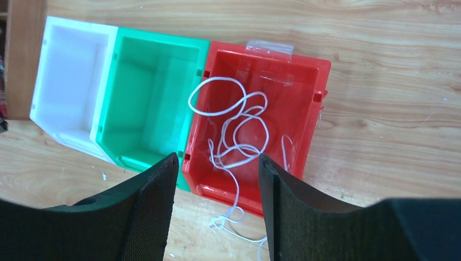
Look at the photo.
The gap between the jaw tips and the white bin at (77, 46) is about 13 inches.
